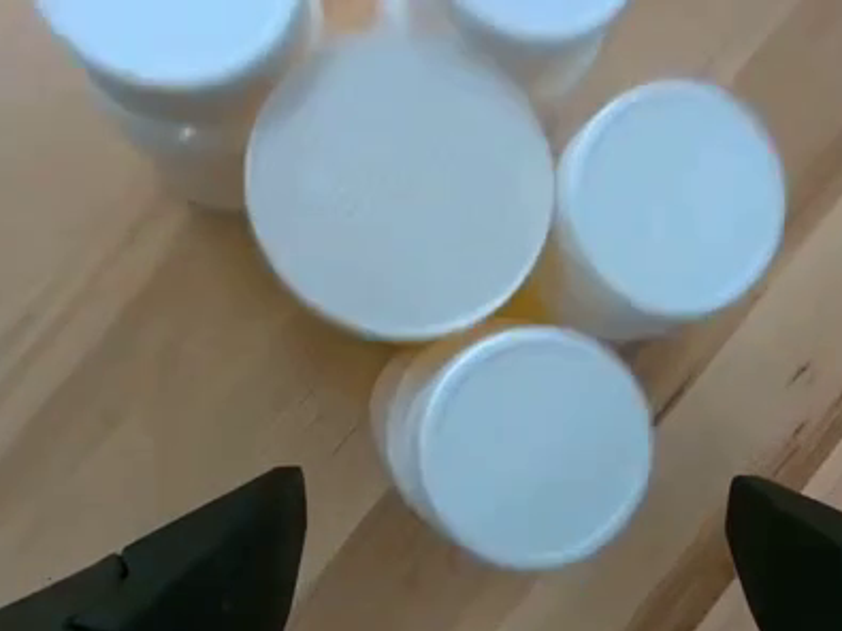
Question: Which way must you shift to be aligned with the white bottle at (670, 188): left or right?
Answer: Right, judging by the image.

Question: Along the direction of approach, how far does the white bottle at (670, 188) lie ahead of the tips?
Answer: 1 cm from the fingertips.

